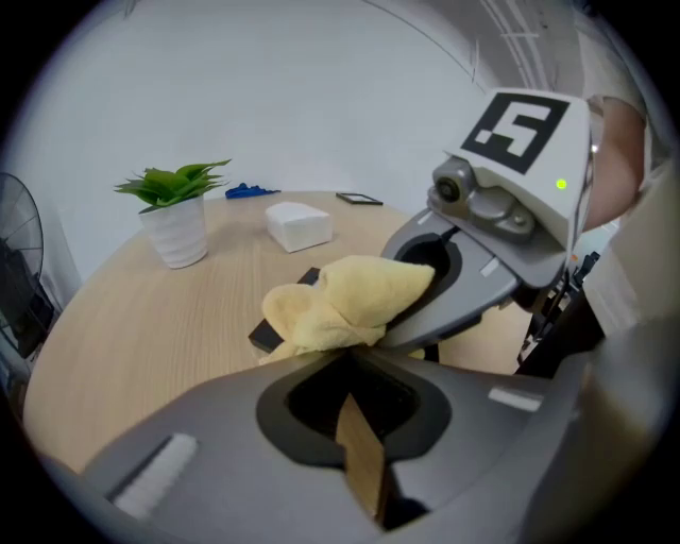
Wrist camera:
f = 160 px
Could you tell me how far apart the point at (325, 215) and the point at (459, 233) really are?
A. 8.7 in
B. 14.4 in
A
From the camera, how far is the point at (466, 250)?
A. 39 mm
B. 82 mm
B
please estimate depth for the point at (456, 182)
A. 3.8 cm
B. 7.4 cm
B
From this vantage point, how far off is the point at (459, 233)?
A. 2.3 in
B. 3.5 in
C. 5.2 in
B
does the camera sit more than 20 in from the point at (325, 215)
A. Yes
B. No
B
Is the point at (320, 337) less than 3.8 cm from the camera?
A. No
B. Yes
A
